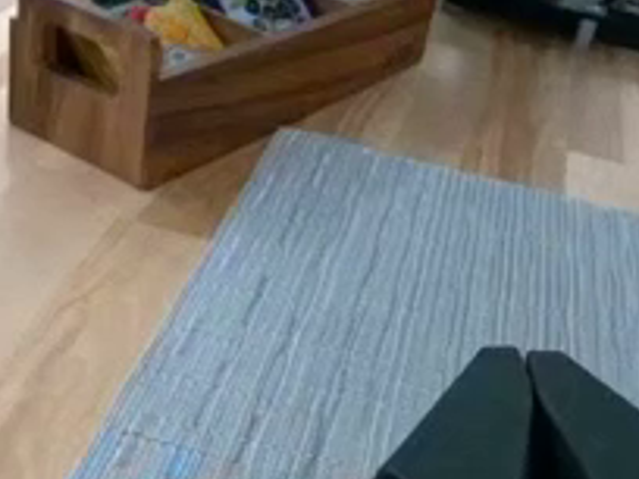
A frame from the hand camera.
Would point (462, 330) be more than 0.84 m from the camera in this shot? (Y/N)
N

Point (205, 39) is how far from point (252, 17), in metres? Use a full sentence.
The actual distance between point (252, 17) and point (205, 39) is close to 0.041 m.

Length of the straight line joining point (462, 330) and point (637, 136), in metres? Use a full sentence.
The distance separating point (462, 330) and point (637, 136) is roughly 0.242 m.

